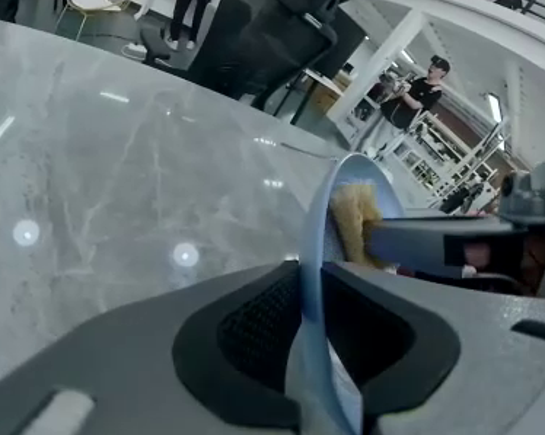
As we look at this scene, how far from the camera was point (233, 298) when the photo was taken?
0.083 metres

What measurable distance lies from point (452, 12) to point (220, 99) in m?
3.508

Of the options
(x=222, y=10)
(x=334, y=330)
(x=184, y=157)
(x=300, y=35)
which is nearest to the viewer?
(x=334, y=330)

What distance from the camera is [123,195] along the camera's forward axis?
0.749ft

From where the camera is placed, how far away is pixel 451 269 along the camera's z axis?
10.6cm

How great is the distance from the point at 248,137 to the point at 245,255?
0.251 m

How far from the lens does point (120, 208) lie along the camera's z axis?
220 mm

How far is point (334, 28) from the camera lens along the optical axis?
41.43 inches

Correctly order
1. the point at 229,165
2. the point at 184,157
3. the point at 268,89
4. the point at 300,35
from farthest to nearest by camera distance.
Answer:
the point at 268,89 → the point at 300,35 → the point at 229,165 → the point at 184,157

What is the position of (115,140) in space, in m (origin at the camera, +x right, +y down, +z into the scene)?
(-0.210, -0.088, 0.253)

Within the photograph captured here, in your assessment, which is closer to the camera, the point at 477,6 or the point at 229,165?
the point at 229,165

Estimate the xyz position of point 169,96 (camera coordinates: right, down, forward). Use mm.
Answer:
(-202, -213, 357)

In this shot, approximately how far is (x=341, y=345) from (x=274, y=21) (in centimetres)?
75.4

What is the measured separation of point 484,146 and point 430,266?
2.617 meters

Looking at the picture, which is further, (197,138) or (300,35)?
(300,35)

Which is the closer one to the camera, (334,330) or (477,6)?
(334,330)

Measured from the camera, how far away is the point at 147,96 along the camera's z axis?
1.066ft

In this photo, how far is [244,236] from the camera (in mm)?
290

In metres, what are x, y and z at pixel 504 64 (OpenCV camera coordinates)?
(3.054, -1.808, 1.404)

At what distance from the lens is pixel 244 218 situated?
0.305 m

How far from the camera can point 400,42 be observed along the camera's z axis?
2.193 metres

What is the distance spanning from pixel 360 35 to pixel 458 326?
5.731 ft

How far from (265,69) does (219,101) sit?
41.3 cm
